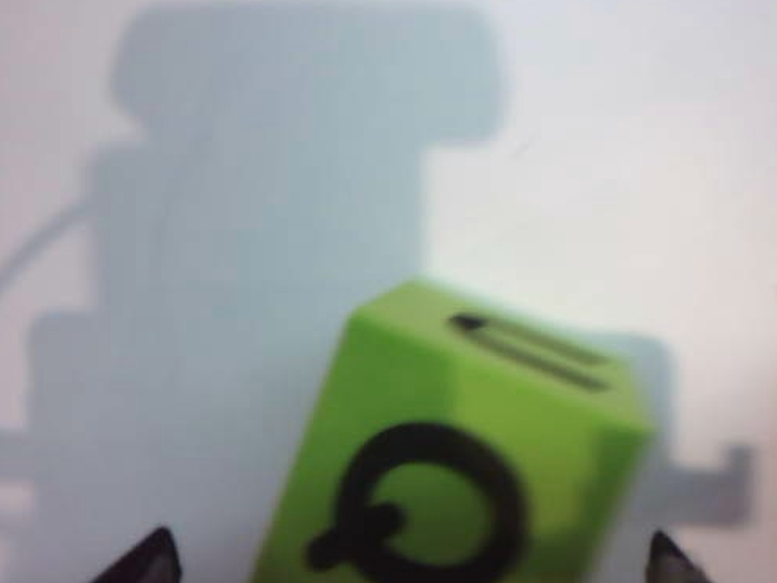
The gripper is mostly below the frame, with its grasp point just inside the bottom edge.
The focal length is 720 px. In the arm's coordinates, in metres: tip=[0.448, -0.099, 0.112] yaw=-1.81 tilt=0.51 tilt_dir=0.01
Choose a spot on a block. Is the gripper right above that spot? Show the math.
Block: pixel (473, 441)
Going straight down, the gripper lands at: (437, 507)
Error right in the image ~ 0.006 m
Error up in the image ~ 0.011 m
Image right, in the arm's axes = (cos(yaw), sin(yaw)) = (cos(-1.81), sin(-1.81)) = (-0.237, -0.972)
Image up, in the arm's axes = (-sin(yaw), cos(yaw)) = (0.972, -0.237)
Move = error right * image right + error up * image up = 0.006 * (-0.237, -0.972) + 0.011 * (0.972, -0.237) = (0.009, -0.008) m
Target = tip + move = (0.448, -0.099) + (0.009, -0.008) = (0.457, -0.107) m
Distance to move = sqrt(0.009**2 + (-0.008)**2) = 0.012 m
Lined up (within 0.02 m)? 0.012 < 0.02, so yes
